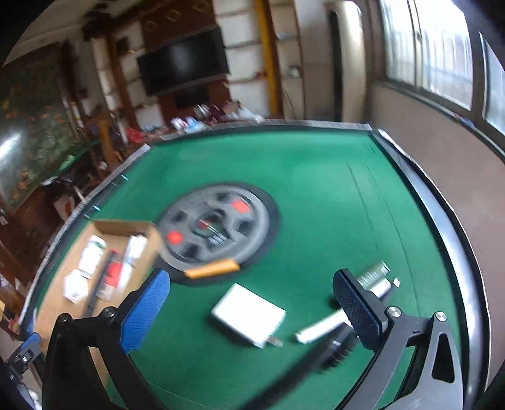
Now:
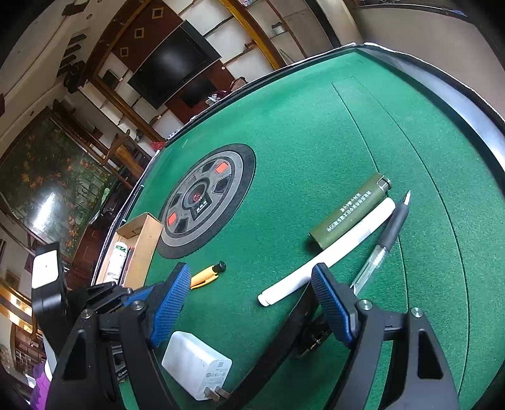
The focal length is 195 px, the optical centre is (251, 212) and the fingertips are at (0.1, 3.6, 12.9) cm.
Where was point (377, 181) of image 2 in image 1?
[381, 266]
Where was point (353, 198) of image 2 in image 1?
[364, 274]
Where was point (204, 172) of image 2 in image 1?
[217, 202]
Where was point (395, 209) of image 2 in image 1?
[389, 287]
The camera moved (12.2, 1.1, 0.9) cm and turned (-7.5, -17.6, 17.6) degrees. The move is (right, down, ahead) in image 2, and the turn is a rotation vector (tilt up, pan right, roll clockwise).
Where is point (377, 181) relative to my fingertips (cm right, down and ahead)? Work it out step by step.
Match in image 1: (381, 266)
Lens distortion: too large to triangulate
Depth by eye ≈ 12.6 cm
Right of the camera ≈ 9.7 cm
Down from the camera ≈ -2.4 cm
Offset = (right, down, depth) - fingertips = (9.7, -2.4, 12.6) - (0.1, 3.6, 12.9) = (9.6, -6.0, -0.3) cm
Between the fingers? no
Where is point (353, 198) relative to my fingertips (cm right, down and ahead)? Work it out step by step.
Match in image 1: (364, 274)
Lens distortion: too large to triangulate
Depth by eye ≈ 13.2 cm
Right of the camera ≈ 7.7 cm
Down from the camera ≈ -1.1 cm
Offset = (right, down, depth) - fingertips = (7.7, -1.1, 13.2) - (0.1, 3.6, 12.9) = (7.6, -4.7, 0.3) cm
Between the fingers? no
